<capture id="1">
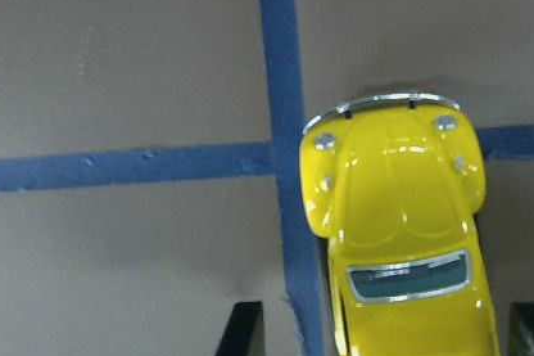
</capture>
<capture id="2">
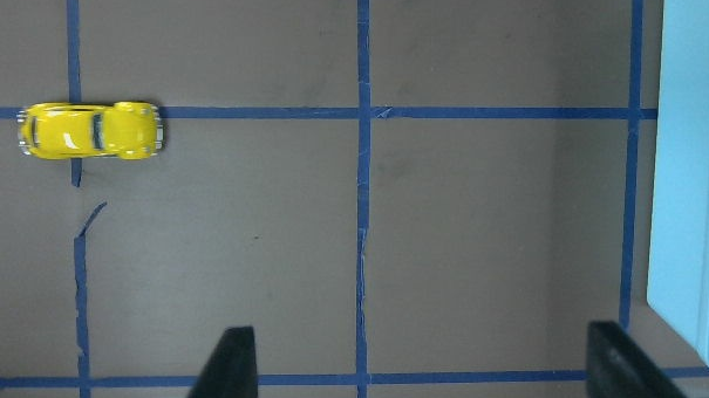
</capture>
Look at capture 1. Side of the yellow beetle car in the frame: right.
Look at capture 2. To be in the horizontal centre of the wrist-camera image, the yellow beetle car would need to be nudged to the right.
